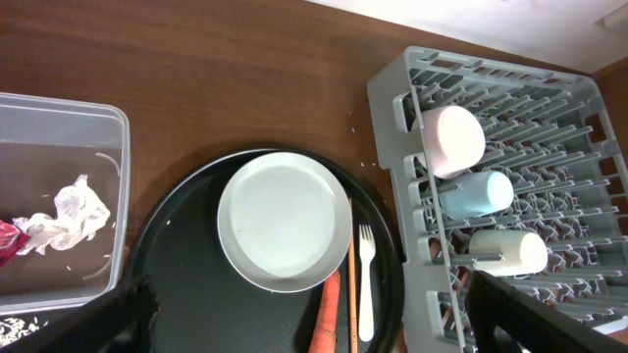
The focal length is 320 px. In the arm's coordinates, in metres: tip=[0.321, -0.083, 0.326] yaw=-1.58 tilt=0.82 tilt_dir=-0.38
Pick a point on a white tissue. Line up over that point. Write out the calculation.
White tissue: at (83, 214)
Spot straight below the gripper: (217, 277)
Error right in the image: about -0.150 m
Error up in the image: about 0.066 m
Image right, in the arm's axes = (cos(yaw), sin(yaw)) = (cos(-1.58), sin(-1.58)) = (-0.009, -1.000)
Image up, in the arm's axes = (-sin(yaw), cos(yaw)) = (1.000, -0.009)
Move = error right * image right + error up * image up = -0.150 * (-0.009, -1.000) + 0.066 * (1.000, -0.009) = (0.067, 0.149) m
Target = tip + move = (0.321, -0.083) + (0.067, 0.149) = (0.388, 0.066) m
Distance to move = sqrt(0.067^2 + 0.149^2) = 0.163 m
Lined up already (within 0.02 m)? 0.163 >= 0.02, so no
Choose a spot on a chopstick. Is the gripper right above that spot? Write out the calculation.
Chopstick: at (351, 246)
Spot straight below the gripper: (217, 277)
Error right in the image: about 0.185 m
Error up in the image: about 0.043 m
Image right, in the arm's axes = (cos(yaw), sin(yaw)) = (cos(-1.58), sin(-1.58)) = (-0.009, -1.000)
Image up, in the arm's axes = (-sin(yaw), cos(yaw)) = (1.000, -0.009)
Move = error right * image right + error up * image up = 0.185 * (-0.009, -1.000) + 0.043 * (1.000, -0.009) = (0.041, -0.185) m
Target = tip + move = (0.321, -0.083) + (0.041, -0.185) = (0.362, -0.268) m
Distance to move = sqrt(0.041^2 + (-0.185)^2) = 0.189 m
Lined up (within 0.02 m)? 0.189 >= 0.02, so no
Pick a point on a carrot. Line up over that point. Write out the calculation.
Carrot: at (324, 338)
Spot straight below the gripper: (217, 277)
Error right in the image: about 0.134 m
Error up in the image: about -0.074 m
Image right, in the arm's axes = (cos(yaw), sin(yaw)) = (cos(-1.58), sin(-1.58)) = (-0.009, -1.000)
Image up, in the arm's axes = (-sin(yaw), cos(yaw)) = (1.000, -0.009)
Move = error right * image right + error up * image up = 0.134 * (-0.009, -1.000) + (-0.074) * (1.000, -0.009) = (-0.075, -0.133) m
Target = tip + move = (0.321, -0.083) + (-0.075, -0.133) = (0.246, -0.216) m
Distance to move = sqrt((-0.075)^2 + (-0.133)^2) = 0.153 m
Lined up already (within 0.02 m)? 0.153 >= 0.02, so no
